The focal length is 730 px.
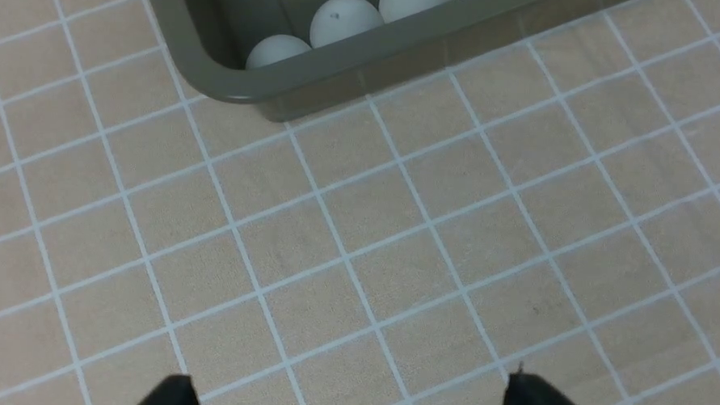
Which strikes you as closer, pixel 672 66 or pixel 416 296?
pixel 416 296

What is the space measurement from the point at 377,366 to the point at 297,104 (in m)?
0.138

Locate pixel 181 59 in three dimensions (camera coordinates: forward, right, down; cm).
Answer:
(31.2, -7.6, -6.1)

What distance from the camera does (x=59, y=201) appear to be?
38.1 cm

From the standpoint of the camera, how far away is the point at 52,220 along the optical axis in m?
0.377

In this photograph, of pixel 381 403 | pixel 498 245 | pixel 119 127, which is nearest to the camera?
pixel 381 403

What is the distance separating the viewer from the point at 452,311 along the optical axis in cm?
36.1

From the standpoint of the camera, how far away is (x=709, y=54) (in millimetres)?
417

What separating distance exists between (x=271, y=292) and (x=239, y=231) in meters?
0.037

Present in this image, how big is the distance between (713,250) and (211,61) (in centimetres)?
26.2

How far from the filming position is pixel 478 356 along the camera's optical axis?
0.352 meters

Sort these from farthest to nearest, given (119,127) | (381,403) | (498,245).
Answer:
1. (119,127)
2. (498,245)
3. (381,403)

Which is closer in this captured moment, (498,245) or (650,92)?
(498,245)

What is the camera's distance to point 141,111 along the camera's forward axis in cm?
40.2

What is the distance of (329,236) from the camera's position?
0.375 meters

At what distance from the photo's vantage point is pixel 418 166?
0.391 m

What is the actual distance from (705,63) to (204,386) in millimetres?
318

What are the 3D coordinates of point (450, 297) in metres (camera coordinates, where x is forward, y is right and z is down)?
(0.363, 0.045, 0.048)

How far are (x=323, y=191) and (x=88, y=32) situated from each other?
0.553 ft

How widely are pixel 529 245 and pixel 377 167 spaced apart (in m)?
0.088

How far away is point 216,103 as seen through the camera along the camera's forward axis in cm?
40.5

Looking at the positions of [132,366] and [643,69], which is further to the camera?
[643,69]

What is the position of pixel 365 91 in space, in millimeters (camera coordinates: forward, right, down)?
(400, 3, -60)
